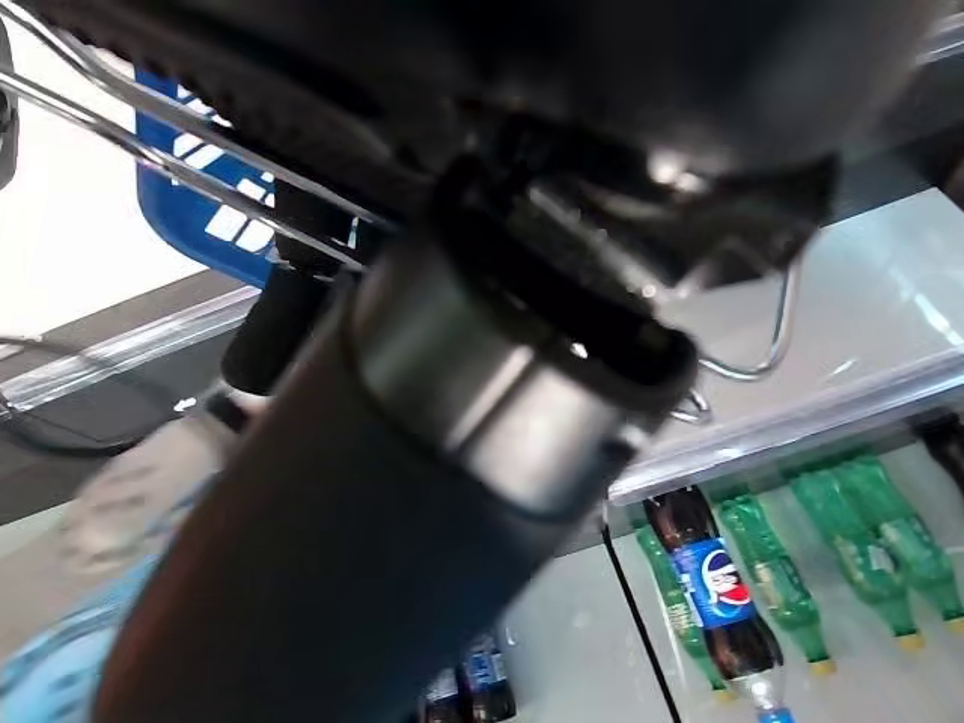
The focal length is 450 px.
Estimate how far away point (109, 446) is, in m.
0.791
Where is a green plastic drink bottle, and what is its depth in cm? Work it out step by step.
Position in the image: (925, 579)
Edge pixels: (891, 555), (927, 530)
Size in pixels = √((927 − 891)² + (555 − 530)²) = 44 px
Real size ≈ 5.3 cm
Depth = focal length × real size / size in pixels = 450 × 5.3 / 44 = 54.2 cm
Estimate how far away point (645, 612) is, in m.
0.637
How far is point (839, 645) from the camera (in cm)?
55.7
